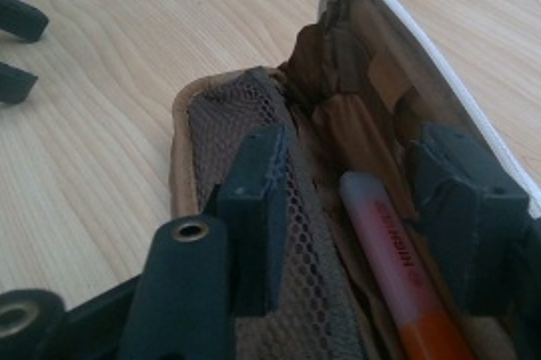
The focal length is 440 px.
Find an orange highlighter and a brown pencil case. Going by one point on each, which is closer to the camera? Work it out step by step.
Orange highlighter: pixel (435, 347), depth ≈ 16.9 cm
Brown pencil case: pixel (343, 123), depth ≈ 25.0 cm
Depths: 16.9 < 25.0
Closer: orange highlighter
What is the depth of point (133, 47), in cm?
32.5
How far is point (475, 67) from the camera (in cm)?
33.2
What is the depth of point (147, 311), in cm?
5.3
